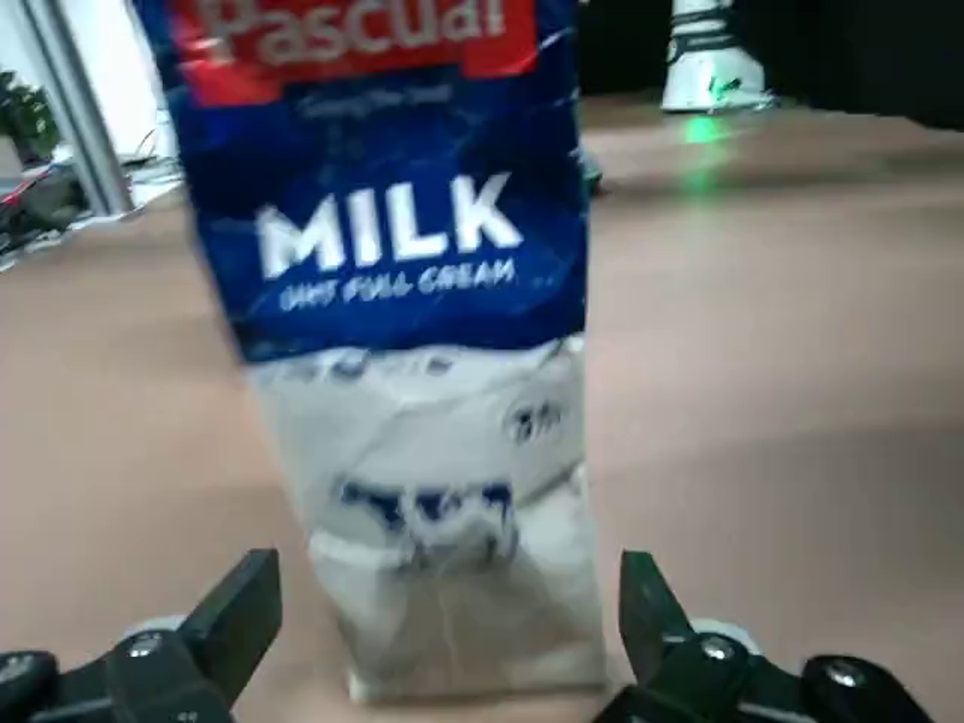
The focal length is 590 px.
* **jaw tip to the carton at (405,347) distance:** 65 millimeters
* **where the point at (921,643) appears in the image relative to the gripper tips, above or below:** below
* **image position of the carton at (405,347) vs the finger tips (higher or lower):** higher
